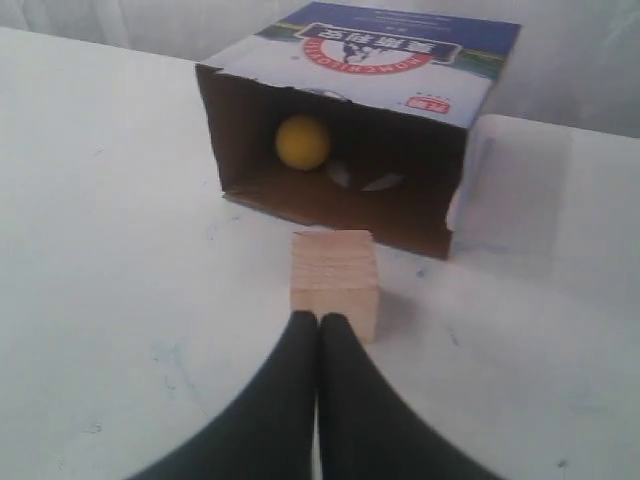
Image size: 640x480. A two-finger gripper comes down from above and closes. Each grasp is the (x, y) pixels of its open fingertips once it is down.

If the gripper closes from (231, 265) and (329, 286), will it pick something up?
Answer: No

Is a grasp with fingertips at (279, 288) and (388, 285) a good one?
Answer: Yes

